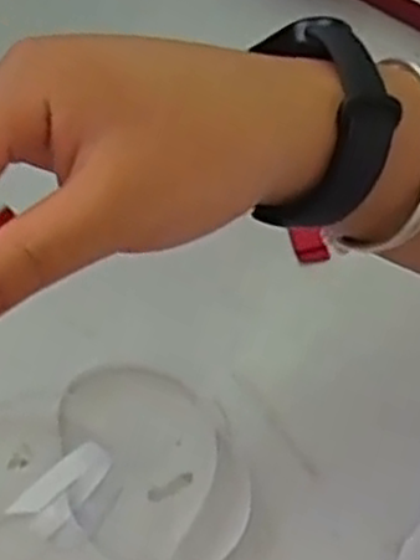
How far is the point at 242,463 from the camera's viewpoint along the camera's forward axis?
1.464 feet

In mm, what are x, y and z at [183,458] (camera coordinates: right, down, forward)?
(-13, 81, 447)

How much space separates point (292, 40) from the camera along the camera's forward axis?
27.6 centimetres

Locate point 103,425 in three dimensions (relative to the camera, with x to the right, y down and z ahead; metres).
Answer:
(-0.051, 0.068, 0.450)

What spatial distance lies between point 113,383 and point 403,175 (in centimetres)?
21.2

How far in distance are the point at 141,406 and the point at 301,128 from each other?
0.764 feet

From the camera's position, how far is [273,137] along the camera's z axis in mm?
250

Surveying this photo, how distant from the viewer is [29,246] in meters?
0.22

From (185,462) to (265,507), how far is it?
40 mm

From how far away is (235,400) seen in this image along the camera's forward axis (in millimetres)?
457

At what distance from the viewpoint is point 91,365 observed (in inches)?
17.96

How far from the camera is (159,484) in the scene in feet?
1.45

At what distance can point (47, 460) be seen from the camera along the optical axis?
44.1 cm

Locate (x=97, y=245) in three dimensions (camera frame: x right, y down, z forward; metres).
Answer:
(-0.028, -0.009, 0.231)

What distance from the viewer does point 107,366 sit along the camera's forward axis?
45.7 centimetres
